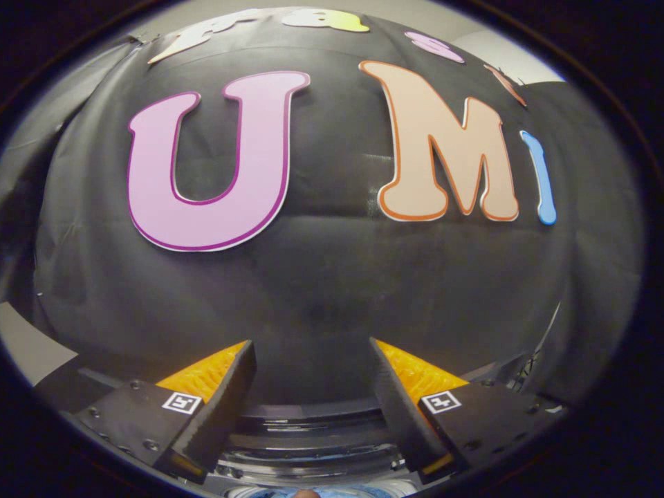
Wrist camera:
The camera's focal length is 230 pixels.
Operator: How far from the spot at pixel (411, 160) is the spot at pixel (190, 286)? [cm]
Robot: ~35.6 cm
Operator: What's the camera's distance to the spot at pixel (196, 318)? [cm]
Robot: Approximately 27.8 cm.
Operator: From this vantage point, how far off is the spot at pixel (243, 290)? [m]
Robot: Roughly 0.279 m from the viewpoint.
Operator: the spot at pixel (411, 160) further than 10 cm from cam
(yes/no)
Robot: yes
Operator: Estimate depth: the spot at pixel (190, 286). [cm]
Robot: I'd estimate 27.1 cm.
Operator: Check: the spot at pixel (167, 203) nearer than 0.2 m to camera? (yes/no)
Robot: no
